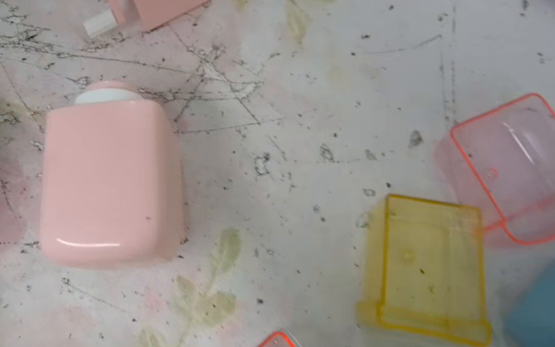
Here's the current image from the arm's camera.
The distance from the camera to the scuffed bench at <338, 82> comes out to 265 millimetres.
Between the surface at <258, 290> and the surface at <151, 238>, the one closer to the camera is the surface at <151, 238>.
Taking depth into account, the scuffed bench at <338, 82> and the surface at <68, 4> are 188 millimetres apart.
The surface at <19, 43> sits 249 millimetres from the camera.
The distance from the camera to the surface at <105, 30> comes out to 241 millimetres.
